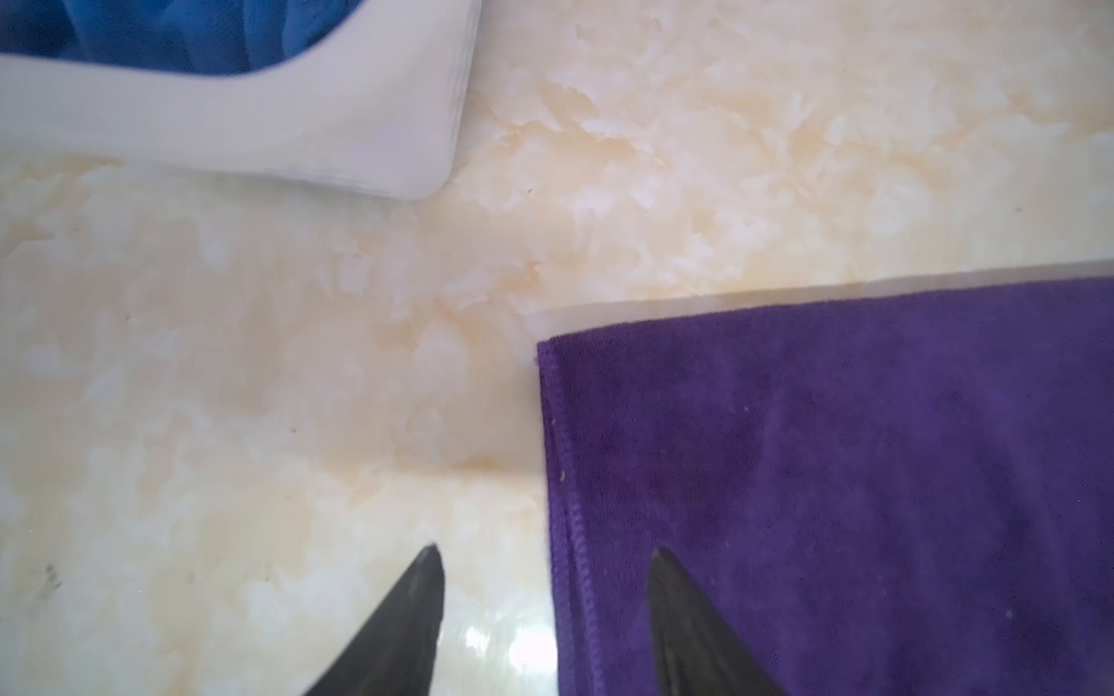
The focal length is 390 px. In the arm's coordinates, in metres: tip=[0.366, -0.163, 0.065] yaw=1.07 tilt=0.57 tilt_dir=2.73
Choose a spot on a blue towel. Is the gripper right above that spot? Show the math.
Blue towel: pixel (151, 29)
Spot straight below the gripper: (546, 502)
Gap right in the image ≈ -0.146 m
Gap up in the image ≈ 0.166 m
Image right, in the arm's axes = (cos(yaw), sin(yaw)) = (cos(1.07), sin(1.07)) = (0.480, 0.877)
Image up, in the arm's axes = (-sin(yaw), cos(yaw)) = (-0.877, 0.480)
Move = gap right * image right + gap up * image up = -0.146 * (0.480, 0.877) + 0.166 * (-0.877, 0.480) = (-0.216, -0.048) m
New position = tip + move = (0.366, -0.163) + (-0.216, -0.048) = (0.150, -0.211) m
Length of the move = sqrt((-0.216)^2 + (-0.048)^2) = 0.221 m
Lined up (within 0.02 m)? 0.221 >= 0.02, so no
